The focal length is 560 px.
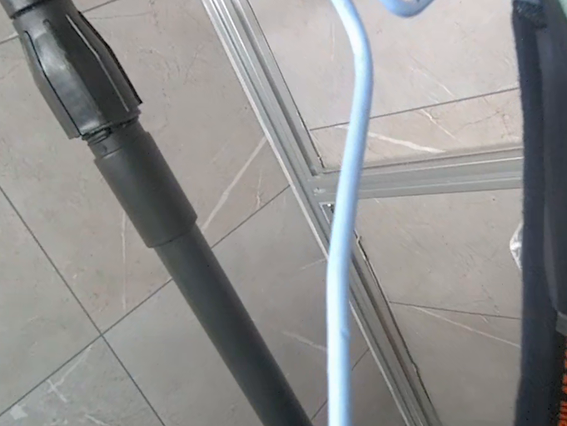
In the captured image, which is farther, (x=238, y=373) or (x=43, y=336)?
(x=43, y=336)

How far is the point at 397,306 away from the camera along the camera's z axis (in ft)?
2.452

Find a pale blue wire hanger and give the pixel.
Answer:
[348,181]

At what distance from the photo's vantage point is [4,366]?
544 millimetres

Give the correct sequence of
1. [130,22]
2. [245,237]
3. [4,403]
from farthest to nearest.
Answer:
[245,237]
[130,22]
[4,403]

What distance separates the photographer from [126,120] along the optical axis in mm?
261

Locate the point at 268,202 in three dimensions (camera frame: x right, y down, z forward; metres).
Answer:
(-0.012, -0.013, 0.692)

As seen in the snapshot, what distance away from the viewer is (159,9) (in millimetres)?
623

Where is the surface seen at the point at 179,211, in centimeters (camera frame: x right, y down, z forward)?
(-4.5, -0.1, 27.7)

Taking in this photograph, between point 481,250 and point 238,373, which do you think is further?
point 481,250

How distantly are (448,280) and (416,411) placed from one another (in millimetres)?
252

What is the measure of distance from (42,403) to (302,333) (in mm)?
284

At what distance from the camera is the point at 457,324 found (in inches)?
26.47

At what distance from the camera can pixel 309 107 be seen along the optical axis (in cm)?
66.9

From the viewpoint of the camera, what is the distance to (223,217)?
66.1 centimetres

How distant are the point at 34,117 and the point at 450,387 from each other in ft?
1.873

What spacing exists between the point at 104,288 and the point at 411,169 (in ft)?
1.054

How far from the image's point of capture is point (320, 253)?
73.7cm
